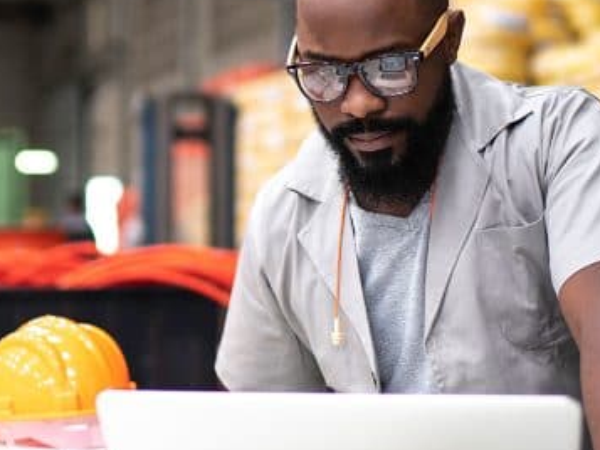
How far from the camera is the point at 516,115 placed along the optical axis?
2097 millimetres

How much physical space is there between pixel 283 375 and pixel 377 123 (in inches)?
19.2

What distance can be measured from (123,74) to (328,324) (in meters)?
19.5

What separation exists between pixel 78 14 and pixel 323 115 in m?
22.3

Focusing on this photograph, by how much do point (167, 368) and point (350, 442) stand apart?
3188 millimetres

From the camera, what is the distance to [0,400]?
8.83 ft

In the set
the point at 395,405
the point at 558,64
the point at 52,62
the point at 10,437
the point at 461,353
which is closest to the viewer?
the point at 395,405

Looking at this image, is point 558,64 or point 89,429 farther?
point 558,64

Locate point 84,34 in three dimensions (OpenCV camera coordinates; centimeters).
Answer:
(-336, -298, 2345)

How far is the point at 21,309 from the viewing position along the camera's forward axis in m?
4.57

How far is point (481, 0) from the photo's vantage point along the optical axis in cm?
874

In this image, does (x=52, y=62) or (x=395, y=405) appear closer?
(x=395, y=405)

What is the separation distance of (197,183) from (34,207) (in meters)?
16.6

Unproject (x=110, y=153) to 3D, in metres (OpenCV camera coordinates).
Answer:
(-2.75, -1.04, 21.76)

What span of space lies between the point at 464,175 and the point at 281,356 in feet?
1.32

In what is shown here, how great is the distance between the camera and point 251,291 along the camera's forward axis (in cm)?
223

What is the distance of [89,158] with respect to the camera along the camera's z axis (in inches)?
926

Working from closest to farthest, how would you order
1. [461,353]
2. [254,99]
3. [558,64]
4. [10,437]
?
[461,353], [10,437], [558,64], [254,99]

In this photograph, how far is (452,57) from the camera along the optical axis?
2.06 meters

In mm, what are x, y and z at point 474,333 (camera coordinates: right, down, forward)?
(236, 147, 2050)

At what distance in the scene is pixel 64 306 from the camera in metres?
4.56

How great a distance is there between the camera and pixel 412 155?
2021mm
